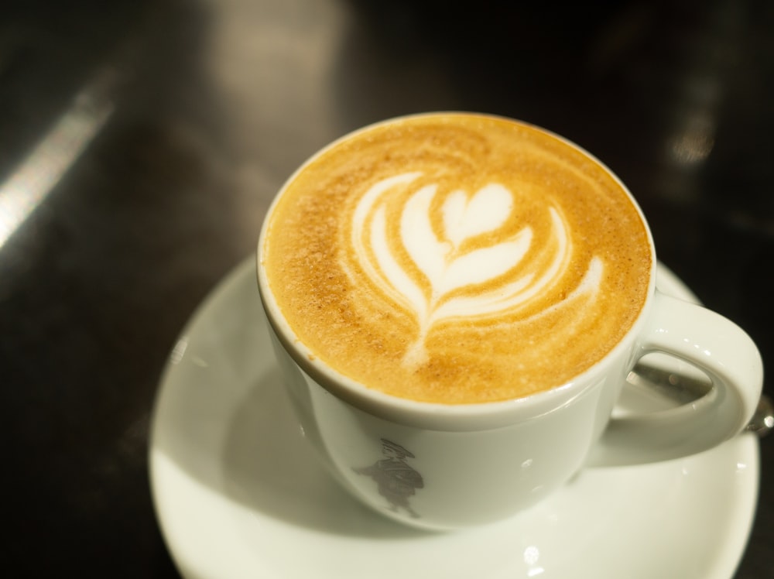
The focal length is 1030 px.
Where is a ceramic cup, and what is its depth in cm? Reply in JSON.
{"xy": [516, 429], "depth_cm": 22.4}
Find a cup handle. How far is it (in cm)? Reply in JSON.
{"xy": [702, 412], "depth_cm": 25.0}
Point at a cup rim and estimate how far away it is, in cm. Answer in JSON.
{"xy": [429, 408], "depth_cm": 21.9}
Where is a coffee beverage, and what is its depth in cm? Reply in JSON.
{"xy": [457, 258], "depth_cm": 25.2}
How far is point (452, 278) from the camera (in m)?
0.248
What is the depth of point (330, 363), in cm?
22.8
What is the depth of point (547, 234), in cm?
25.6
